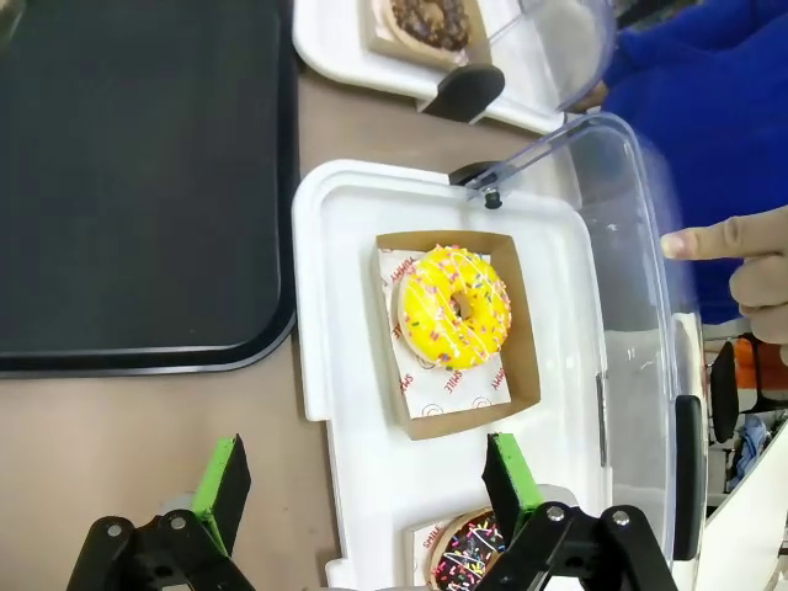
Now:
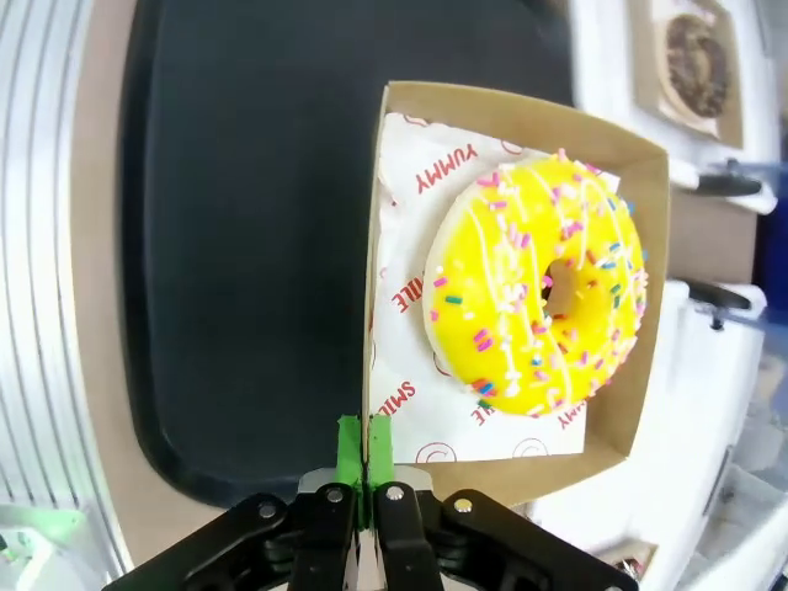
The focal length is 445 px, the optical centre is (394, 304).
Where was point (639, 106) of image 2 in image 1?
[369, 47]
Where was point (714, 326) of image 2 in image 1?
[489, 204]
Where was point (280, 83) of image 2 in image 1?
[80, 52]
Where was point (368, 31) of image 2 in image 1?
[142, 19]
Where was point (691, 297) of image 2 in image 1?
[453, 183]
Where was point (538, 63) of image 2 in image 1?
[271, 27]
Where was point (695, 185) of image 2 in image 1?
[435, 95]
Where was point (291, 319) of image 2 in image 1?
[59, 203]
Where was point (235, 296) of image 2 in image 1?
[24, 186]
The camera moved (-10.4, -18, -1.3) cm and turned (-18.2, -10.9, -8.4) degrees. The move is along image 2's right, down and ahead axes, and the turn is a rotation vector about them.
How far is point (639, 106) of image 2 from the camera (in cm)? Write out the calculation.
Same point in image 1: (369, 47)
Lens distortion: too large to triangulate
Depth: about 27.3 cm
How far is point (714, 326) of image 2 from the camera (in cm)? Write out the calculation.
Same point in image 1: (489, 204)
Lens distortion: too large to triangulate
Depth: about 29.2 cm
